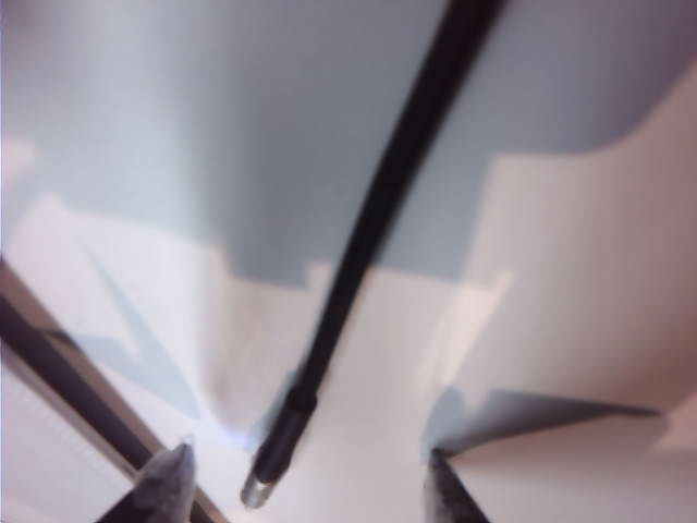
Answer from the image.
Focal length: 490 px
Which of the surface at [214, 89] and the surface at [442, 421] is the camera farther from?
The surface at [442, 421]

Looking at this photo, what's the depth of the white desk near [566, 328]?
68 millimetres

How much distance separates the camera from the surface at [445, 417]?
92 millimetres

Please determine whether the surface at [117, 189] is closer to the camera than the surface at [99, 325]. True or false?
True

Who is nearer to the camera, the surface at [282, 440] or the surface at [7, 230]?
The surface at [7, 230]

